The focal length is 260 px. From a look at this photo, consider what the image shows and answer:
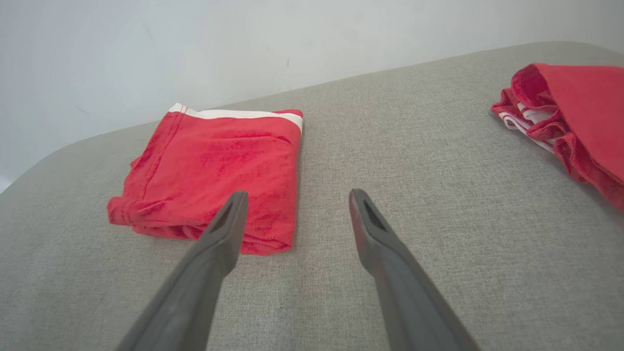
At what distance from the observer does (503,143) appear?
0.220 metres

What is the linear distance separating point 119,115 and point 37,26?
24.4cm

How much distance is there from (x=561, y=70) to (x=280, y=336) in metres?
0.289

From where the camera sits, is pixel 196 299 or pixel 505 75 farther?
pixel 505 75

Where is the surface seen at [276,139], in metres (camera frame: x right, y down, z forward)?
(-0.032, -0.033, 0.235)

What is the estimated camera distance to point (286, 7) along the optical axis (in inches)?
19.98

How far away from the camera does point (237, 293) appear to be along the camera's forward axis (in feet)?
0.587

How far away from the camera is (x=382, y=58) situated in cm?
55.3

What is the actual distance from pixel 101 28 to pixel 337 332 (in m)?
0.746

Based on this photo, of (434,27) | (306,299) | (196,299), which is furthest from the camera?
(434,27)

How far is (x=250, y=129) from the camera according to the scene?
0.251 m

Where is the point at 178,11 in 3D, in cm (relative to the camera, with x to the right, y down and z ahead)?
(-27.0, -33.3, 52.2)

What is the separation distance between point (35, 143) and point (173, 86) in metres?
0.565

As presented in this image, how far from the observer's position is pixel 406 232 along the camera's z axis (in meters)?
0.181

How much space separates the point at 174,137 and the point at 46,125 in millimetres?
790

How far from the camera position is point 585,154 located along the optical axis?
0.170 meters

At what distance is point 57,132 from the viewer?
28.70 inches

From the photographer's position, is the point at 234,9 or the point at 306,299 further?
the point at 234,9

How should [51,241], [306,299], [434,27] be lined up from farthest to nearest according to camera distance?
[434,27] > [51,241] > [306,299]

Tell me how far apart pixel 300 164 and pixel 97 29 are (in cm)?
62.5

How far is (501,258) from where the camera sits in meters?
0.156

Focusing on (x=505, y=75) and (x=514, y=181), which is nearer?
(x=514, y=181)

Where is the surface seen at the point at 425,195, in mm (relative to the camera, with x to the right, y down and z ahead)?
(89, 16, 198)
